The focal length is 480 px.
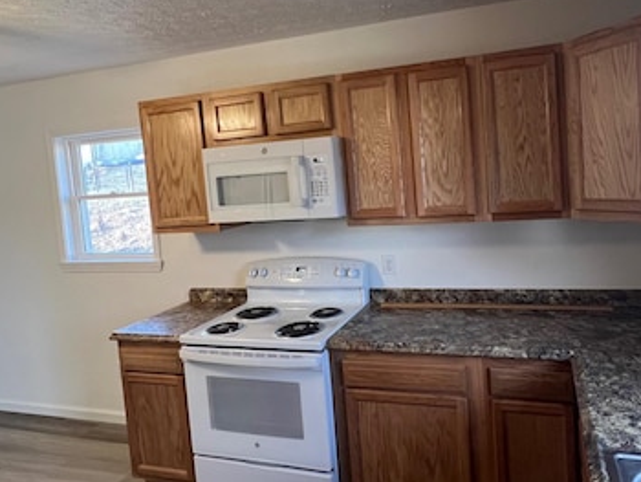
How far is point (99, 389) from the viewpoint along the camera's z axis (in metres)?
3.85

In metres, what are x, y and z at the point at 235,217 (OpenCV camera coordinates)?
(-0.43, -0.14, 2.72)

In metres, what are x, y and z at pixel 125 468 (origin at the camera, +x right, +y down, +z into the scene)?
(-1.13, 1.36, 3.23)

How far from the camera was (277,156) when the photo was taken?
98.3 inches

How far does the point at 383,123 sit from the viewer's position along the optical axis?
91.2 inches

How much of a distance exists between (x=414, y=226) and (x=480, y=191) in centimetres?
53

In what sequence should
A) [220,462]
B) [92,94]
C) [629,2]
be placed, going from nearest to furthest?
[629,2], [220,462], [92,94]

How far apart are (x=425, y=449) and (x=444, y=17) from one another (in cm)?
213

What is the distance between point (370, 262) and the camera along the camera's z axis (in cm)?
278

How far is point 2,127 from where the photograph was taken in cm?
386

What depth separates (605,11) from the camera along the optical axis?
2.07m

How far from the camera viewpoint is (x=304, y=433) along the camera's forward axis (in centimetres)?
232

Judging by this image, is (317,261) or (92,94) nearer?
(317,261)

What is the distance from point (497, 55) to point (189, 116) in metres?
1.69

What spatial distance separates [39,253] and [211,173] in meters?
1.93

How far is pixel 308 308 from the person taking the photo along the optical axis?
281 centimetres

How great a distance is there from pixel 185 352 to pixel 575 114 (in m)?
2.14

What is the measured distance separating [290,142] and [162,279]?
155 centimetres

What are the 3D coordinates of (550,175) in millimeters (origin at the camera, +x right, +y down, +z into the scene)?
(1039, -297, 2014)

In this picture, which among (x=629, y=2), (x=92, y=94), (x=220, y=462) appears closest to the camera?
(x=629, y=2)

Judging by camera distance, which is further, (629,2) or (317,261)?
(317,261)

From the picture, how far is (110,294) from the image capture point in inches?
145

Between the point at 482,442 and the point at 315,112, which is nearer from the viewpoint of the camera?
the point at 482,442
